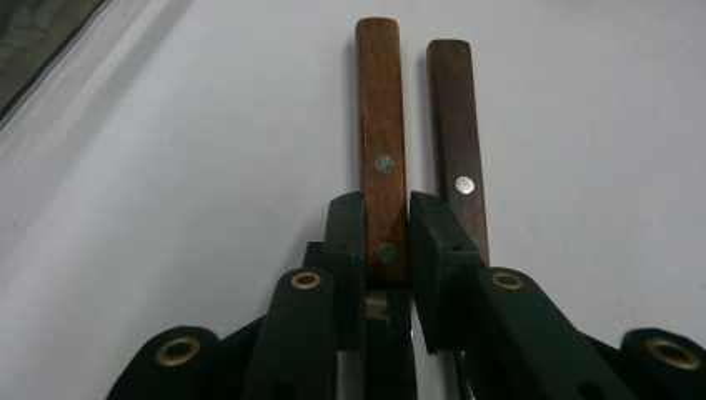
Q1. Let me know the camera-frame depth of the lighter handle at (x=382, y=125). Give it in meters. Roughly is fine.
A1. 0.10 metres

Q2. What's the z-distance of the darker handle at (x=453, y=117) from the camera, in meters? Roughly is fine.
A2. 0.12 metres

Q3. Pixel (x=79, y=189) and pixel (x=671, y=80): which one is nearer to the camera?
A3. pixel (x=79, y=189)

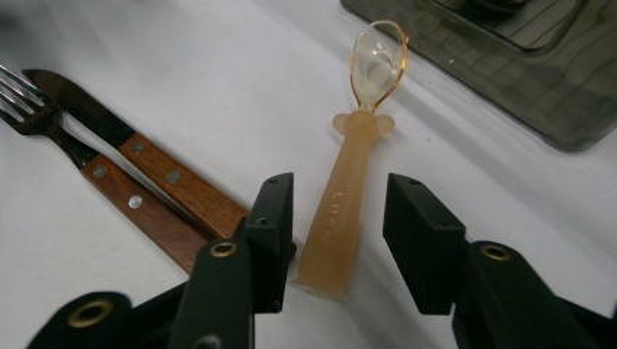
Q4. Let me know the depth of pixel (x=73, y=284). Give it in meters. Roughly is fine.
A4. 0.13 metres

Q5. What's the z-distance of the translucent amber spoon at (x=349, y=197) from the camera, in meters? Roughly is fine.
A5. 0.12 metres

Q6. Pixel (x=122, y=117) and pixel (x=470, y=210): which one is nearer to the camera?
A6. pixel (x=470, y=210)

